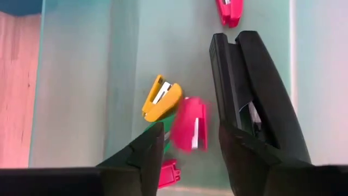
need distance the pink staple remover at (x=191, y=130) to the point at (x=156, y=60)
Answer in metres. Approximately 0.078 m.
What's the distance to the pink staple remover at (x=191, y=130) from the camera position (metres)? It's about 0.129 m away.
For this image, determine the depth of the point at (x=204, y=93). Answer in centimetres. Close to 16.0 cm.
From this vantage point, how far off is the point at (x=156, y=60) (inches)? The point at (x=156, y=60) sits about 6.6 in away.
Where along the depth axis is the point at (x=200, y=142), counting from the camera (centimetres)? I'd say 14.8 cm.
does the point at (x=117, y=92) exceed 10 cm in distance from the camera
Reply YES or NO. YES
